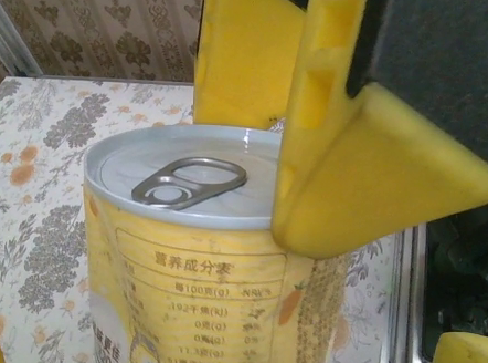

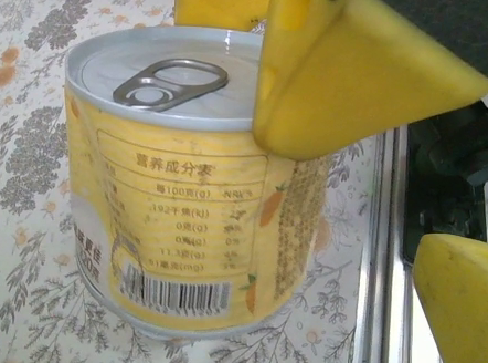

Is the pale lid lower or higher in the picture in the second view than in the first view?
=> higher
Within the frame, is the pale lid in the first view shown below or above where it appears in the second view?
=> below
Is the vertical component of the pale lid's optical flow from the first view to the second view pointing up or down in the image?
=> up
